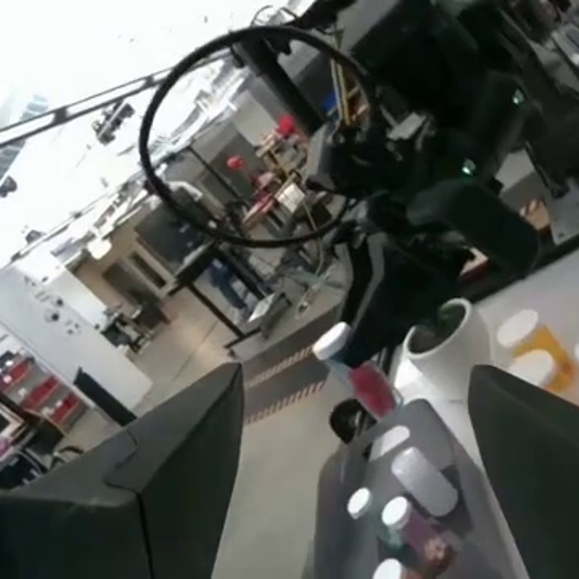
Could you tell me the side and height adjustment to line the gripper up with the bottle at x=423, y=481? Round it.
Shift it 0.09 meters to the right and 0.26 meters down.
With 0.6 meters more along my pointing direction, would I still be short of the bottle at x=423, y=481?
No.
